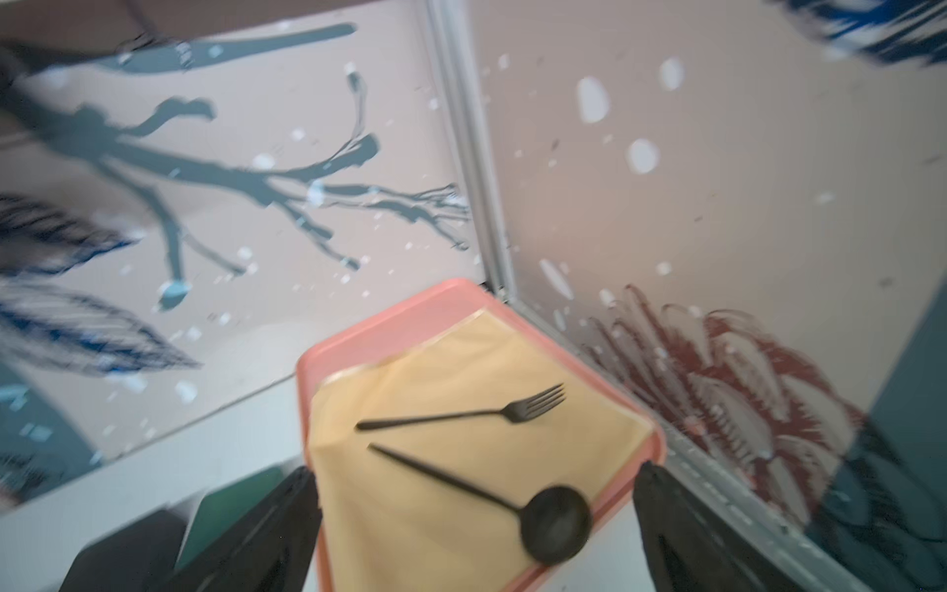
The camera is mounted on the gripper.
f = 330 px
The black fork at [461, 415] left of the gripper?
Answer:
yep
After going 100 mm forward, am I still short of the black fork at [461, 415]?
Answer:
yep
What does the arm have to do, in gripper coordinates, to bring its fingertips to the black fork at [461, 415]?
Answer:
left 15 mm, then down 158 mm, then forward 180 mm
